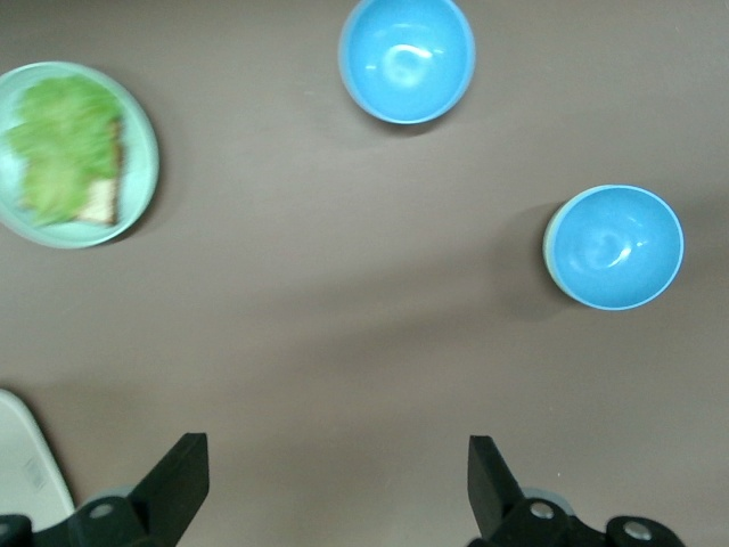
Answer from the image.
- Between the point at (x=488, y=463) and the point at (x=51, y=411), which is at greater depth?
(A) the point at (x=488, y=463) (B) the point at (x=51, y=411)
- B
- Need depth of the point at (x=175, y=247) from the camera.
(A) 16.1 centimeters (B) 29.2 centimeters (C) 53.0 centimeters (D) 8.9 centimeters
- C
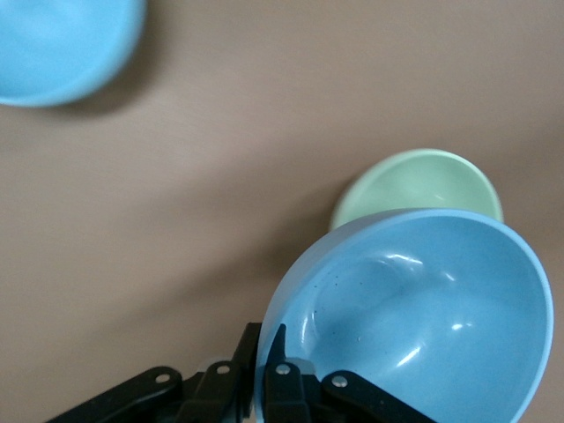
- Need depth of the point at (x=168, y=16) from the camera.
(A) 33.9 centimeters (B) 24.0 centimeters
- B
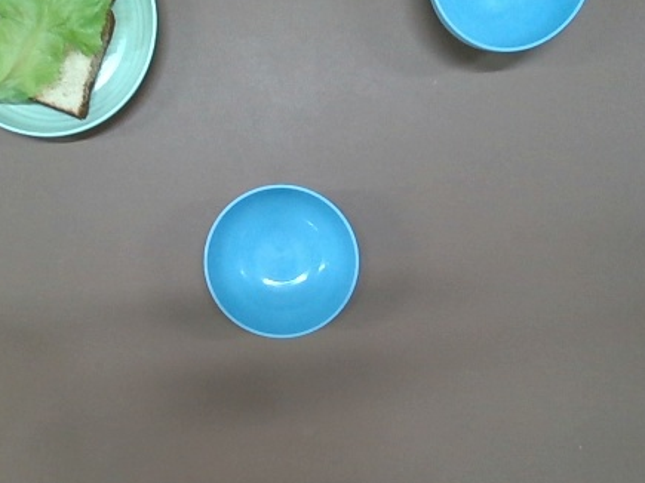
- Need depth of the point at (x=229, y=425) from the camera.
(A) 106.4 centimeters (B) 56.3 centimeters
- B
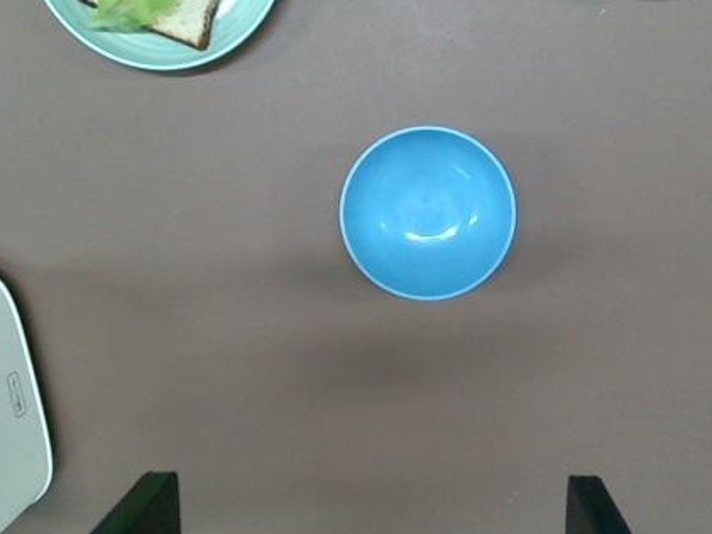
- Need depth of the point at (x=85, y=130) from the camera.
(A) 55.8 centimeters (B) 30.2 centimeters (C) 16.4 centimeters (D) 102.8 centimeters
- A
